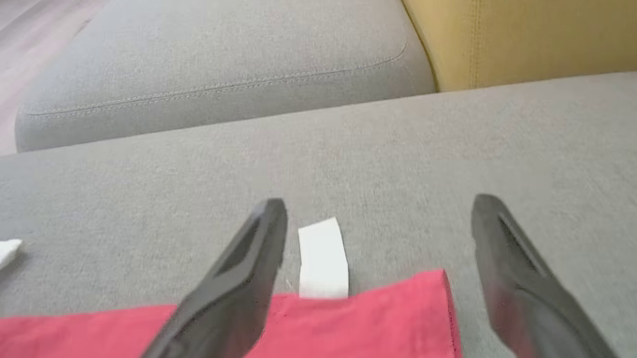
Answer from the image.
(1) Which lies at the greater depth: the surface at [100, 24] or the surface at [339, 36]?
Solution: The surface at [100, 24].
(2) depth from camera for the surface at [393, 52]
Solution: 59 centimeters.
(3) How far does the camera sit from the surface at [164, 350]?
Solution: 7 centimeters.
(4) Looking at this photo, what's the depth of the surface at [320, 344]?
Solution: 22 centimeters.
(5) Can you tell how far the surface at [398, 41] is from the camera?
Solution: 61 centimeters.
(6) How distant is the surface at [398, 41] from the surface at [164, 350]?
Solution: 59 centimeters.
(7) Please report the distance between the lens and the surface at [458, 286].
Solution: 24 centimeters.
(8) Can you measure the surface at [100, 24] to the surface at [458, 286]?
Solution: 73 centimeters.
